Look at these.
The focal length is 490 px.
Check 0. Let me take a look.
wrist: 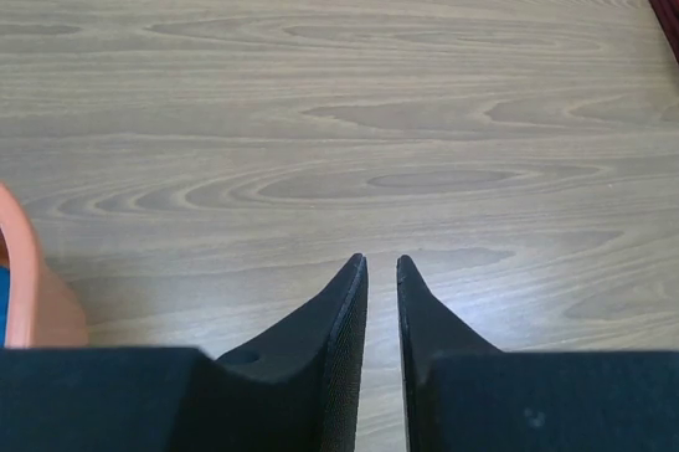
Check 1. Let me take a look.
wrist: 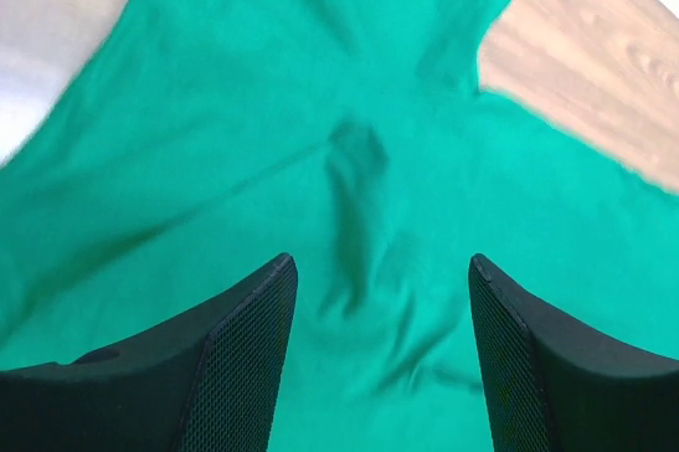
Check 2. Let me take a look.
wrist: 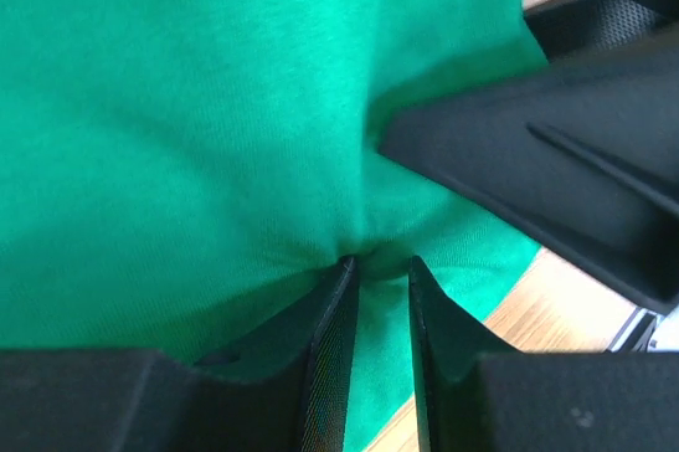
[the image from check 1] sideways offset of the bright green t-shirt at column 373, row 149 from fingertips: 0.4 in left
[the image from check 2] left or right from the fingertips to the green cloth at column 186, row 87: left
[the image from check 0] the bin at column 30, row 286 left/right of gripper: left
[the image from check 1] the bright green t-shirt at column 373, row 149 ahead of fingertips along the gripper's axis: 5.0 in
